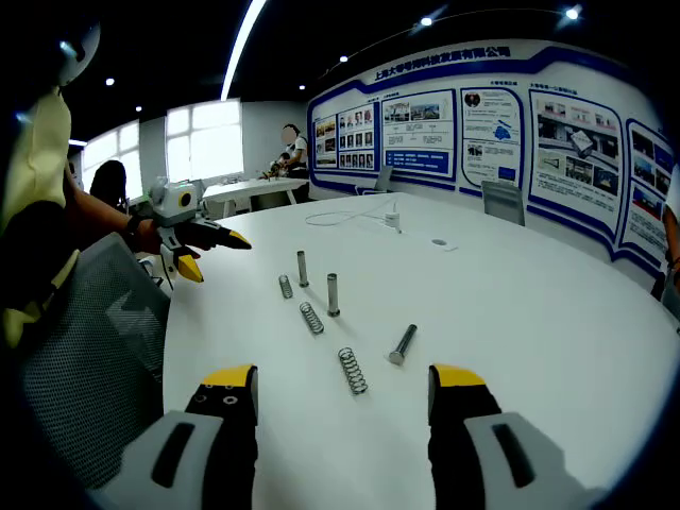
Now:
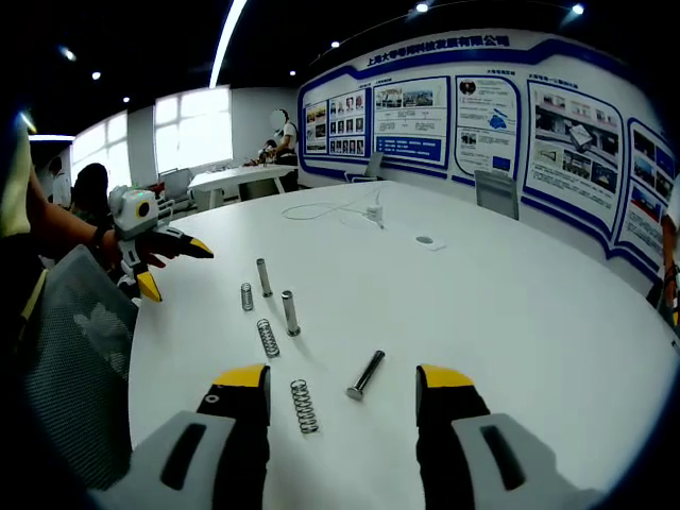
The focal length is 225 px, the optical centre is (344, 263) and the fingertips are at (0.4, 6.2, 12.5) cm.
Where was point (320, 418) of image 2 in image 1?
[367, 380]
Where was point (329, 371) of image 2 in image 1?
[369, 343]
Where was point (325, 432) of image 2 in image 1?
[371, 394]
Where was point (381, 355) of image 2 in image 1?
[414, 328]
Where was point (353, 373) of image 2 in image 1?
[391, 343]
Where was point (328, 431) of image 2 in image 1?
[373, 394]
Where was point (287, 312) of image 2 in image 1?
[330, 295]
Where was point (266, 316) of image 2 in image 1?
[307, 300]
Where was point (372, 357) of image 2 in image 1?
[407, 329]
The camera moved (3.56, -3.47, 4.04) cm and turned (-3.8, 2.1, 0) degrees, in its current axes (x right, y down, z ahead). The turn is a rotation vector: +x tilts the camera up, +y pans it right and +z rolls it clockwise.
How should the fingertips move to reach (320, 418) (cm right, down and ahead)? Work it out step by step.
Same point in image 1: (367, 380)
Lens distortion: too large to triangulate
Estimated depth: about 16.2 cm
Right of the camera: about -2.1 cm
Down from the camera: about 13.5 cm
From the fingertips = (right, down, depth) - fingertips = (-2.1, 13.5, 16.2) - (0.4, 6.2, 12.5) = (-2.5, 7.3, 3.7) cm
Between the fingers? no
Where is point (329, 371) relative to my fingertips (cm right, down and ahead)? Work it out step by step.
Same point in image 1: (369, 343)
Lens distortion: too large to triangulate
Estimated depth: about 20.9 cm
Right of the camera: about -1.5 cm
Down from the camera: about 10.9 cm
From the fingertips = (right, down, depth) - fingertips = (-1.5, 10.9, 20.9) - (0.4, 6.2, 12.5) = (-1.9, 4.7, 8.4) cm
Between the fingers? no
